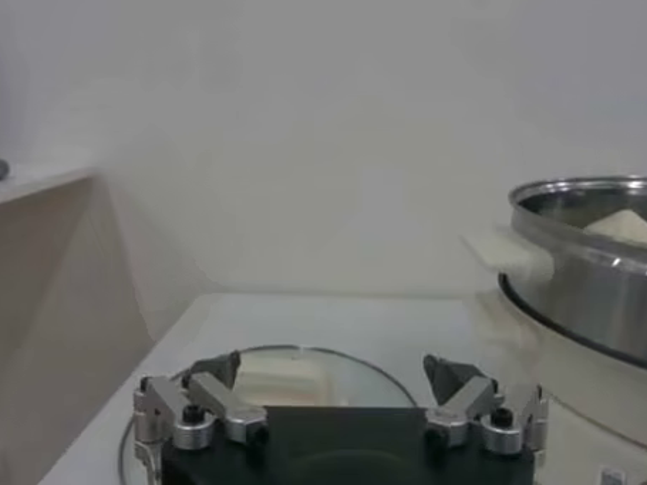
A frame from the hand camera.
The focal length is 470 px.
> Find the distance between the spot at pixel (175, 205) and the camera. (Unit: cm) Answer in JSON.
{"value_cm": 72}
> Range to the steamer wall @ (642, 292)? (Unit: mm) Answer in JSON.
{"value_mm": 268}
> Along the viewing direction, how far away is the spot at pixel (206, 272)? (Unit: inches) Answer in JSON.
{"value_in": 29}
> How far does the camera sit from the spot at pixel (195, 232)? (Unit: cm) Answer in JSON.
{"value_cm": 73}
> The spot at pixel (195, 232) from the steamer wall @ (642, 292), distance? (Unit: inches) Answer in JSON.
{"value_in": 24}
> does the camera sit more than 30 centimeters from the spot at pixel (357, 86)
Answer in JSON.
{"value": true}
